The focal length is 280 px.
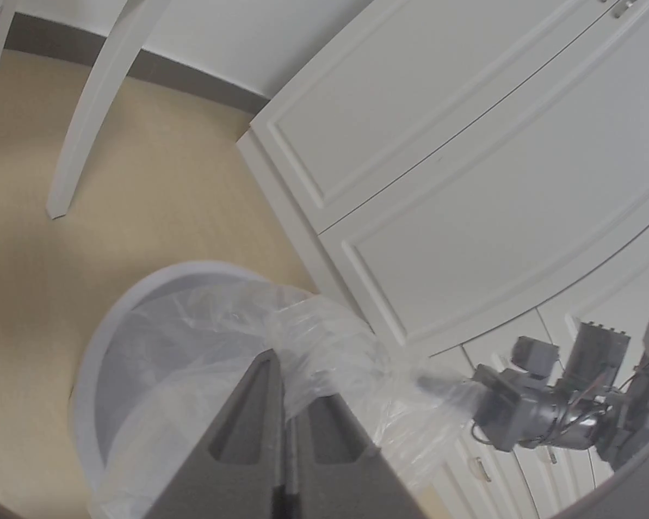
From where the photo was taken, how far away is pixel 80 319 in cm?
28.7

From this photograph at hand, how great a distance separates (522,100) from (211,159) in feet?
2.482

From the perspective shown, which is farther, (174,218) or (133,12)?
(174,218)

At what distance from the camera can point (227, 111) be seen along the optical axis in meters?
0.879

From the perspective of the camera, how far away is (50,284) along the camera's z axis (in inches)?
10.51

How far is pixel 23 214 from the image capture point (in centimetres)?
25.7

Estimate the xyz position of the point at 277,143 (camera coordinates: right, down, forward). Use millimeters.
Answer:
(-126, -318, 728)

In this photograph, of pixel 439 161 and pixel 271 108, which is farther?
pixel 271 108

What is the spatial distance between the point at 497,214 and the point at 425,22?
1.525 feet

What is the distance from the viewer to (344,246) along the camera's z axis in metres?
0.704

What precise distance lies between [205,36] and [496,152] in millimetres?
790

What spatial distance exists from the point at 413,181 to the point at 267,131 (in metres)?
0.429

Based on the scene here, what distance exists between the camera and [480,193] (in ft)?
1.804

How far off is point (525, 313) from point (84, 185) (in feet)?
2.913

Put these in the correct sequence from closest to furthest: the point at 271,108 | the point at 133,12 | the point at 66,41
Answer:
the point at 133,12, the point at 66,41, the point at 271,108

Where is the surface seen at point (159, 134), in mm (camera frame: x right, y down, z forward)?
(-393, -293, 557)

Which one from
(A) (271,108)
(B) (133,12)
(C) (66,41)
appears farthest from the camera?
(A) (271,108)

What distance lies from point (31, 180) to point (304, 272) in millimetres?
644

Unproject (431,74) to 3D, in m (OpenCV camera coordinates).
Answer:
(0.252, -0.396, 0.530)

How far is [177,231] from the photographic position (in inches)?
19.24

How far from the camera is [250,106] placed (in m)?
0.973

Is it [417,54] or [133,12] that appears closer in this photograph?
[133,12]

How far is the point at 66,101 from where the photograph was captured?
0.362 metres
